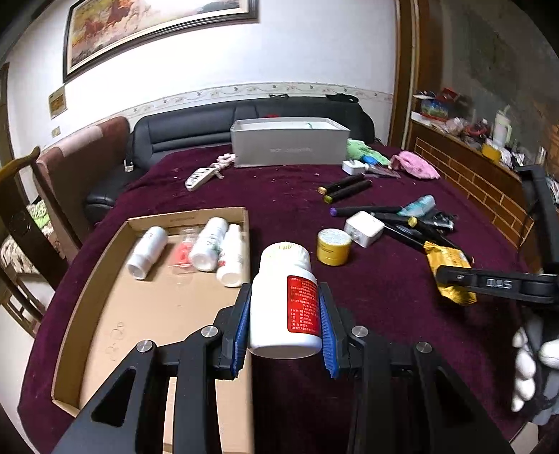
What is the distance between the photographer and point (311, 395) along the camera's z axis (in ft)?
0.481

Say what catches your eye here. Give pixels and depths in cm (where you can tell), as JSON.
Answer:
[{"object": "shallow cardboard tray", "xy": [84, 308]}, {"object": "white red-labelled pill bottle", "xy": [284, 300], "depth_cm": 9.4}]

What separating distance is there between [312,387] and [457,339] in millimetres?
181

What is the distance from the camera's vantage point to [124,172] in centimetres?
120.5

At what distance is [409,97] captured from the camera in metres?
1.286

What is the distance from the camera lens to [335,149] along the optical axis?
1.708 feet

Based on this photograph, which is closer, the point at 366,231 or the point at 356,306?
the point at 356,306

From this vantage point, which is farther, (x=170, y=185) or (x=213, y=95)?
(x=213, y=95)

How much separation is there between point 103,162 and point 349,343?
169.5 cm

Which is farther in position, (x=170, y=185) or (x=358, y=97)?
(x=358, y=97)

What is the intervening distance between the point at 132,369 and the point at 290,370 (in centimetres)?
15.4

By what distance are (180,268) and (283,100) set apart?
1.526m

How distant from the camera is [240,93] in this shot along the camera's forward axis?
1.463 metres

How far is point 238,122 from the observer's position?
23.79 inches

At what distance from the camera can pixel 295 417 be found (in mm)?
129

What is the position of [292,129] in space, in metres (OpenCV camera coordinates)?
(0.029, -0.230, 0.480)

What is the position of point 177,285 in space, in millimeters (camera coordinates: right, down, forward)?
(-124, 70, 240)

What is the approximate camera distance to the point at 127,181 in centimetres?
113.8
